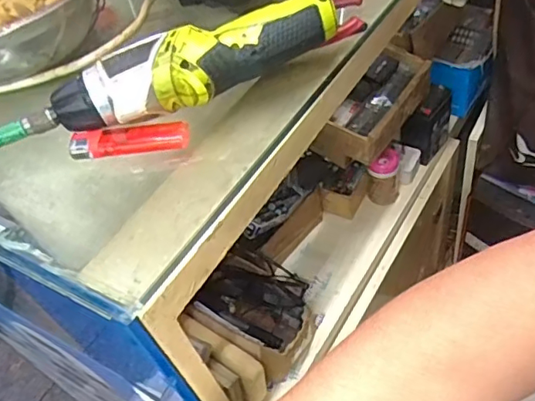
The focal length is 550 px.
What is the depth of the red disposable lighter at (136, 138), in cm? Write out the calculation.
Opposite edges: (69, 147), (189, 134)
Real size ≈ 8.2 cm
Size in the image = √((189 - 69)² + (147 - 134)²) = 121 px
Depth = focal length · real size / size in the image = 550 · 8.2 / 121 = 37.3 cm
